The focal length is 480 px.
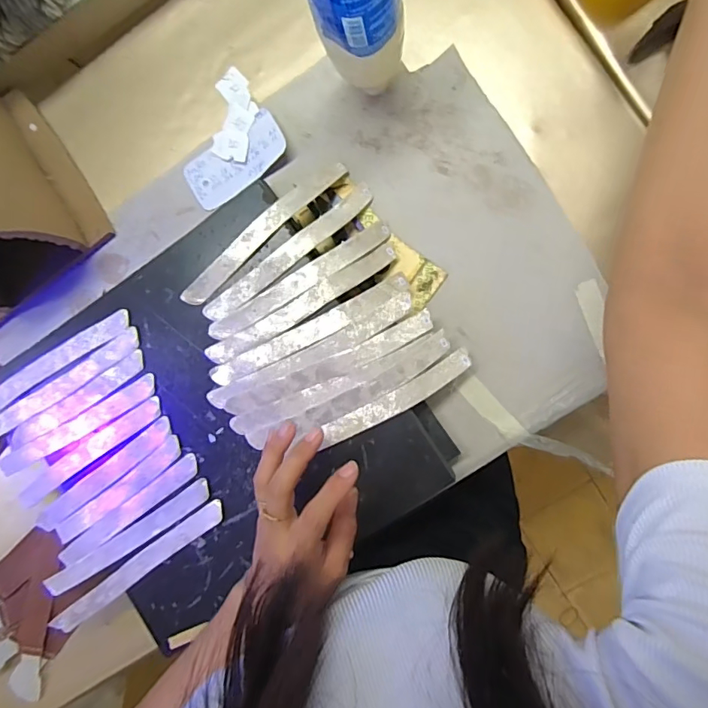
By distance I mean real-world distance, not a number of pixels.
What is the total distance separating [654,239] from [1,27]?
55.7 centimetres

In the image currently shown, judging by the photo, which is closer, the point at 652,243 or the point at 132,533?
the point at 652,243

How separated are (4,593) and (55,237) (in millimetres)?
359

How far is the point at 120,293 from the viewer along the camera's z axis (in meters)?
0.427

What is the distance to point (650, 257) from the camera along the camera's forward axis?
11.56 inches

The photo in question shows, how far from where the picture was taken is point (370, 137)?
0.446m

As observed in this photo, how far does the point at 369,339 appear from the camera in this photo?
0.403 meters

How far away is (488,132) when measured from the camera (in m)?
0.431

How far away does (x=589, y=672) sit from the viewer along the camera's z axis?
0.195 metres

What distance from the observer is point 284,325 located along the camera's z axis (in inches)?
16.09

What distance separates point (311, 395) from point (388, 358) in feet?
0.235

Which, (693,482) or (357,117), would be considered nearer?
(693,482)

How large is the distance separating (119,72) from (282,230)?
0.839 ft

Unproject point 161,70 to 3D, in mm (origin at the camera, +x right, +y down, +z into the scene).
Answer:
(-189, -279, 473)

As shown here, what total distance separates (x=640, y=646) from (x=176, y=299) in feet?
1.275

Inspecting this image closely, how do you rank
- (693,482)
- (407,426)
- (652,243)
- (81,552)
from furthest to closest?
1. (81,552)
2. (407,426)
3. (652,243)
4. (693,482)

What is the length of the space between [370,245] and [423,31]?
20.7 centimetres

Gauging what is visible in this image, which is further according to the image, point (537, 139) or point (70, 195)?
point (70, 195)

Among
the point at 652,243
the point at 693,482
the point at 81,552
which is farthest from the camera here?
the point at 81,552

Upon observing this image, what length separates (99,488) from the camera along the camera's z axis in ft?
1.412

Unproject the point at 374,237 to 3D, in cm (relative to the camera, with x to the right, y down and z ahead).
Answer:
(1.8, -10.4, 43.0)

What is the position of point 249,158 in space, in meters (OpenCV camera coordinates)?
(-0.098, -0.184, 0.453)

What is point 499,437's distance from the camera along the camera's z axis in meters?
0.436
